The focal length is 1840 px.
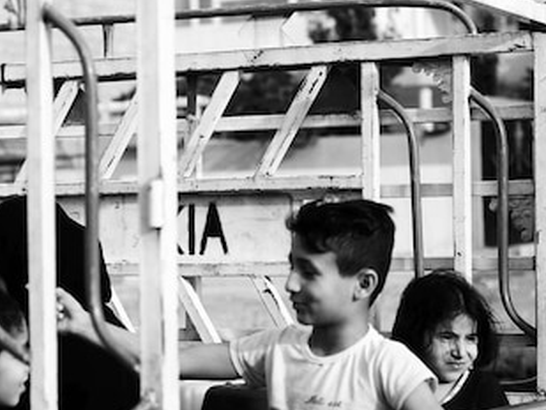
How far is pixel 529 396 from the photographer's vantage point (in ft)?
17.8

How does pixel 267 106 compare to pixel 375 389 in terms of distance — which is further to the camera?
pixel 267 106

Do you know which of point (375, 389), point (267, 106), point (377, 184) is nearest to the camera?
point (375, 389)

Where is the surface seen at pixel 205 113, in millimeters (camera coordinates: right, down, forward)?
(-234, -318, 6457)

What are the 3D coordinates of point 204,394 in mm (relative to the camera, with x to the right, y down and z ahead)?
(-177, 490, 4749)

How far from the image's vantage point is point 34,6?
3.46 m

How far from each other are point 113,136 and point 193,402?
2.13 m

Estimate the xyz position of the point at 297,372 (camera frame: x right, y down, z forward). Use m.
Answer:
(0.06, 0.39, 4.29)

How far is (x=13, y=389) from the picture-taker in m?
4.10

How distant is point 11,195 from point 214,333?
0.84 meters

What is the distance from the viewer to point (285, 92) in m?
26.9

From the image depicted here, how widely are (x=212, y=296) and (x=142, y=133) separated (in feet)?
60.2

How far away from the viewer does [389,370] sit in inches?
163

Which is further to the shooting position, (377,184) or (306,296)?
(377,184)

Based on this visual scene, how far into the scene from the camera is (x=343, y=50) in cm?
587

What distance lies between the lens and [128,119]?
678 centimetres

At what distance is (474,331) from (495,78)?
24.7 meters

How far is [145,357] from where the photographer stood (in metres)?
3.33

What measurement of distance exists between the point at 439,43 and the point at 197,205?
1.10 m

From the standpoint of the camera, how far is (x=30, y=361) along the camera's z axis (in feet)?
11.4

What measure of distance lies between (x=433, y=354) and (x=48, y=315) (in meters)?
2.13

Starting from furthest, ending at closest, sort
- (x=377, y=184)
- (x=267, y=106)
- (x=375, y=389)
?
1. (x=267, y=106)
2. (x=377, y=184)
3. (x=375, y=389)
